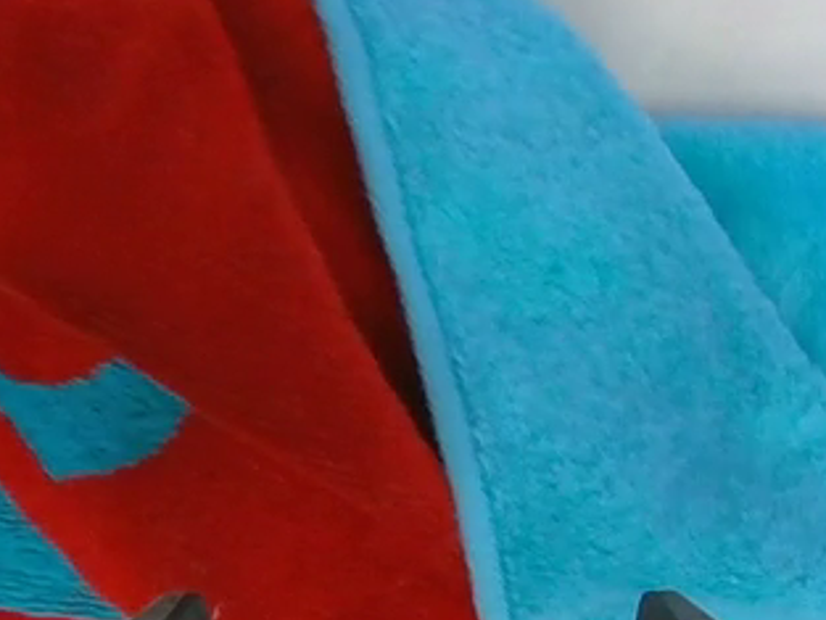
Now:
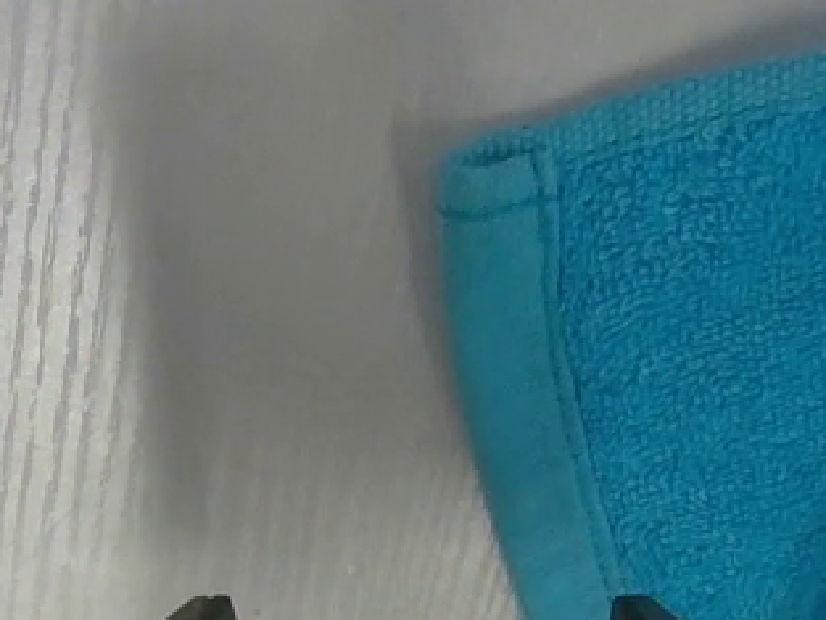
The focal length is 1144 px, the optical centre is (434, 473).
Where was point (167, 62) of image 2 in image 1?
out of view
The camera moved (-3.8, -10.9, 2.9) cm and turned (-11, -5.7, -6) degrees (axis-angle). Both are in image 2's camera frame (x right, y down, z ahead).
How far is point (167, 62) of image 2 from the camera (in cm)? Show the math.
Match in image 1: out of view, so can't triangulate
Depth ≈ 13.5 cm
